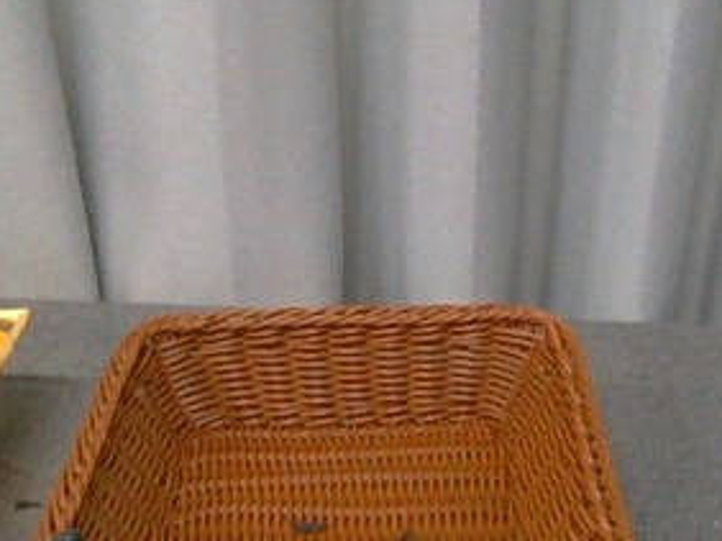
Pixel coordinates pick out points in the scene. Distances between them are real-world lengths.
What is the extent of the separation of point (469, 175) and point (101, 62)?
248 mm

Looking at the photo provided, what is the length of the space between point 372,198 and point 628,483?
0.27 m

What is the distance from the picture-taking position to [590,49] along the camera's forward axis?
2.123ft

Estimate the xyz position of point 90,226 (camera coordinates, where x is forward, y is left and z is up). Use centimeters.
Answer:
(72.9, 18.9, 3.0)

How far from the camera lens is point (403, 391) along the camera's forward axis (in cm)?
57.0

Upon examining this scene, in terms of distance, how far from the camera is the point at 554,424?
1.630ft

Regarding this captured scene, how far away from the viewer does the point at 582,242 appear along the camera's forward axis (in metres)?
0.70

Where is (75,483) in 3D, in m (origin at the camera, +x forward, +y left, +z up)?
(0.443, 0.123, -0.092)

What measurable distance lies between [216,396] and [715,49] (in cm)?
36.9

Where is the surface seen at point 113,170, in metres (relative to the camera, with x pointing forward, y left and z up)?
(0.703, 0.166, 0.067)

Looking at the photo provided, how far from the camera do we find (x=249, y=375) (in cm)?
56.6

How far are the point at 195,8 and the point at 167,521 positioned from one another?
306mm

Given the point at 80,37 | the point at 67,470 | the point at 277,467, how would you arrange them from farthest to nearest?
1. the point at 80,37
2. the point at 277,467
3. the point at 67,470

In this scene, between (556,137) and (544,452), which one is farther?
(556,137)

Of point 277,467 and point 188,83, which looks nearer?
point 277,467

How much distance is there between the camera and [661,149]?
0.64 m

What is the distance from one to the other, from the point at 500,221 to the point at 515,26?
12.9cm

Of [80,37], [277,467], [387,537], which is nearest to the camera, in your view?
[387,537]

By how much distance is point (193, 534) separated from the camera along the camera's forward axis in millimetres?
492

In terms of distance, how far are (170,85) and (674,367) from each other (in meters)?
0.37

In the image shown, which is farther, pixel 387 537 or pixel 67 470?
pixel 387 537

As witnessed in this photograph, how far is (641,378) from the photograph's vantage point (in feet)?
2.09

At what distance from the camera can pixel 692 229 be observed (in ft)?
2.26
